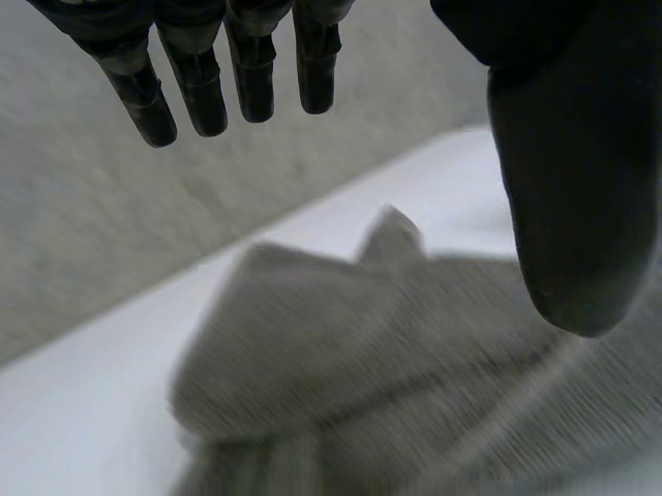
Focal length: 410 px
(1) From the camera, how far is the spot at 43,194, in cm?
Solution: 52.0 centimeters
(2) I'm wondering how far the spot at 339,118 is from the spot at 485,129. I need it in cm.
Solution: 35.5 centimeters
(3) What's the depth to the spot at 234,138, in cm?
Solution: 66.0 centimeters
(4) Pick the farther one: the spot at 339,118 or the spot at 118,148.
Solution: the spot at 339,118
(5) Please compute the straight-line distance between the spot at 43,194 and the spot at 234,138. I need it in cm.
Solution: 27.8 centimeters
